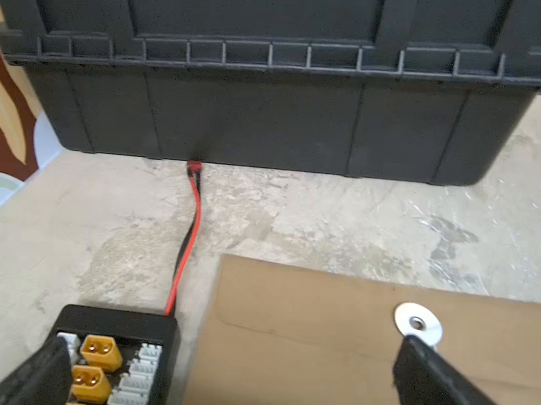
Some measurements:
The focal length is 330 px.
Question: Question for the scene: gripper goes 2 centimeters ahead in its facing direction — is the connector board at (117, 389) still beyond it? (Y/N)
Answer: Y.

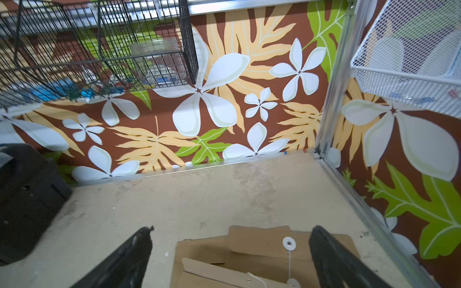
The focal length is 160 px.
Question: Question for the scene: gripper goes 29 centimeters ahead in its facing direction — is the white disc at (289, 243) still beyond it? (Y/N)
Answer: N.

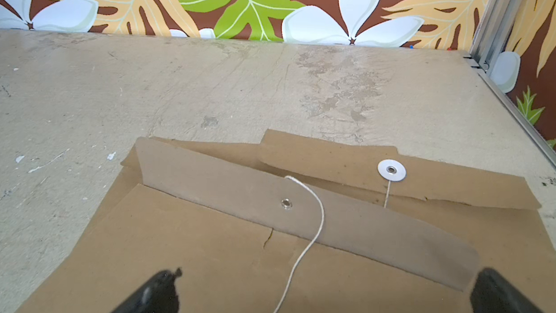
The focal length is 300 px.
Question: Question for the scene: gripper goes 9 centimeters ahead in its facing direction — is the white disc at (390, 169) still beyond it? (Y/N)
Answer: Y.

